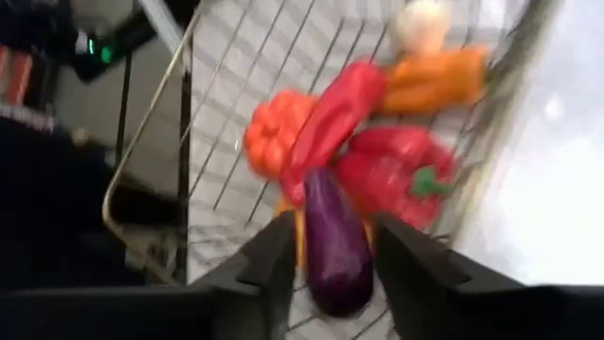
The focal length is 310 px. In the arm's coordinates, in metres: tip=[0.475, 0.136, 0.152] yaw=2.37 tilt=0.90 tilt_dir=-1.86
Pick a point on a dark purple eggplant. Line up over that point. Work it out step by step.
Dark purple eggplant: pixel (335, 240)
Where the gripper would land: (333, 223)
Gap right in the image ≈ 0.005 m
Gap up in the image ≈ -0.008 m
Image right, in the arm's axes = (cos(yaw), sin(yaw)) = (cos(2.37), sin(2.37)) = (-0.717, 0.697)
Image up, in the arm's axes = (-sin(yaw), cos(yaw)) = (-0.697, -0.717)
Move = gap right * image right + gap up * image up = 0.005 * (-0.717, 0.697) + (-0.008) * (-0.697, -0.717) = (0.002, 0.009) m
Goal = tip + move = (0.475, 0.136) + (0.002, 0.009) = (0.477, 0.145) m
Length of the move = sqrt(0.002^2 + 0.009^2) = 0.009 m
Lined up before the move (within 0.02 m)? 0.009 < 0.02, so yes
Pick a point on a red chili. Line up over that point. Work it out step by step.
Red chili: pixel (330, 113)
Where the gripper would land: (333, 223)
Gap right in the image ≈ -0.030 m
Gap up in the image ≈ 0.099 m
Image right, in the arm's axes = (cos(yaw), sin(yaw)) = (cos(2.37), sin(2.37)) = (-0.717, 0.697)
Image up, in the arm's axes = (-sin(yaw), cos(yaw)) = (-0.697, -0.717)
Move = gap right * image right + gap up * image up = -0.030 * (-0.717, 0.697) + 0.099 * (-0.697, -0.717) = (-0.047, -0.092) m
Goal = tip + move = (0.475, 0.136) + (-0.047, -0.092) = (0.428, 0.044) m
Length of the move = sqrt((-0.047)^2 + (-0.092)^2) = 0.103 m
Lined up before the move (within 0.02 m)? 0.103 >= 0.02, so no
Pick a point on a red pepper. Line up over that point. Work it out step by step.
Red pepper: pixel (396, 170)
Where the gripper would land: (333, 223)
Gap right in the image ≈ 0.008 m
Gap up in the image ≈ 0.050 m
Image right, in the arm's axes = (cos(yaw), sin(yaw)) = (cos(2.37), sin(2.37)) = (-0.717, 0.697)
Image up, in the arm's axes = (-sin(yaw), cos(yaw)) = (-0.697, -0.717)
Move = gap right * image right + gap up * image up = 0.008 * (-0.717, 0.697) + 0.050 * (-0.697, -0.717) = (-0.041, -0.030) m
Goal = tip + move = (0.475, 0.136) + (-0.041, -0.030) = (0.434, 0.106) m
Length of the move = sqrt((-0.041)^2 + (-0.030)^2) = 0.051 m
Lined up before the move (within 0.02 m)? 0.051 >= 0.02, so no
